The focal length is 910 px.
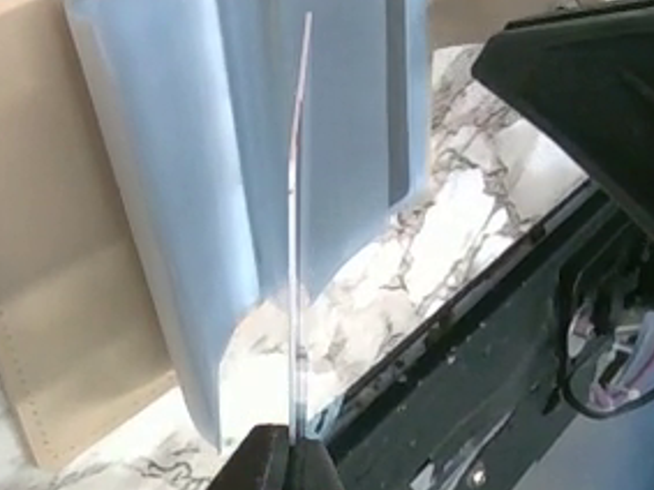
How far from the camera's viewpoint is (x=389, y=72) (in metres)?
0.253

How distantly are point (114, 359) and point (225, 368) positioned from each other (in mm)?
46

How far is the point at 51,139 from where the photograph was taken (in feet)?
0.582

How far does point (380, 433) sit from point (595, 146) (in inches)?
5.93

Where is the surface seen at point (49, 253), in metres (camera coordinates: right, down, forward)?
(-0.056, 0.002, 0.184)

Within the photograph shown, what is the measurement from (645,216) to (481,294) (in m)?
0.170

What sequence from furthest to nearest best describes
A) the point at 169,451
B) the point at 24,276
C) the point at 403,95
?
1. the point at 403,95
2. the point at 169,451
3. the point at 24,276

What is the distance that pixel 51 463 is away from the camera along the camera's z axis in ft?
0.649

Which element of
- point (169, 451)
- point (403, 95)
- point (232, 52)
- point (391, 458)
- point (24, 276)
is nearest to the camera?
point (24, 276)

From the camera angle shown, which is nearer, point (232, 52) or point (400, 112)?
point (232, 52)

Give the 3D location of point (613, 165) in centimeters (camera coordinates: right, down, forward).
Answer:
(7.0, -1.9, 22.5)

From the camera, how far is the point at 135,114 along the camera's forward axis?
7.22 inches

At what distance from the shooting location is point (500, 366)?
406mm

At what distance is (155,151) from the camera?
0.190 m

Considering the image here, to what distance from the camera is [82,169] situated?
186 millimetres

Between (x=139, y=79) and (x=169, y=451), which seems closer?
(x=139, y=79)

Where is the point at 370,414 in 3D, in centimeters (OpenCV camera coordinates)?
(1.6, 6.4, 33.5)

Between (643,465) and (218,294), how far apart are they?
576 mm

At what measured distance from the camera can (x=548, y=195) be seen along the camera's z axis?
1.293 ft

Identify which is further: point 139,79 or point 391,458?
point 391,458

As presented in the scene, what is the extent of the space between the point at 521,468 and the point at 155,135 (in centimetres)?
33.4

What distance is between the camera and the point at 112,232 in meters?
0.196

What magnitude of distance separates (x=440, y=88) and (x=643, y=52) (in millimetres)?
91
